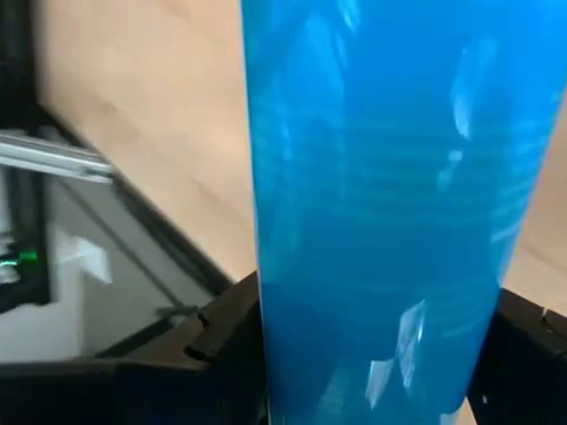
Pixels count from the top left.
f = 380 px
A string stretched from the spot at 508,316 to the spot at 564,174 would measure 3.4 inches.
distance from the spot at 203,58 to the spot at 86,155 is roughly 6.9 inches
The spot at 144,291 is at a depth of 14.3 inches.
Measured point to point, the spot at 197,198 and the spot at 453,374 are 8.8 inches apart.
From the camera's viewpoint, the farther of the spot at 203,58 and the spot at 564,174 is the spot at 203,58.
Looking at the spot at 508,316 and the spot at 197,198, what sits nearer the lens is the spot at 508,316.
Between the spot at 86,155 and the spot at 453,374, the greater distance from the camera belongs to the spot at 86,155.
